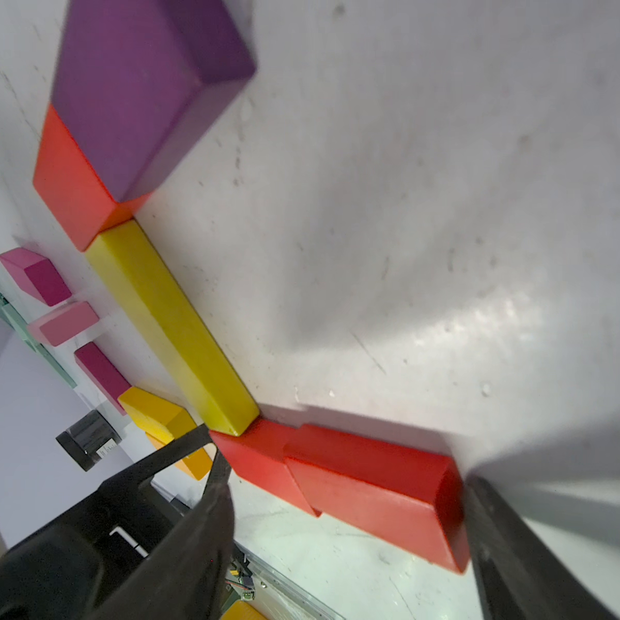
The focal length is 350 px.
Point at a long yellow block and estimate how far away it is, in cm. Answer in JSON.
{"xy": [129, 265], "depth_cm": 12.6}
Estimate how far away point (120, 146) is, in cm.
8.3
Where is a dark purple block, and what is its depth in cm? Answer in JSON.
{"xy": [156, 65], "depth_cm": 6.2}
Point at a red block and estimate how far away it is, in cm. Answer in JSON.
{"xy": [387, 487], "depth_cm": 9.5}
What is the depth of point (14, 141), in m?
0.160
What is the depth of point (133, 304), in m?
0.135
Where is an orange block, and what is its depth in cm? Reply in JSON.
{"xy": [70, 188], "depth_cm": 11.3}
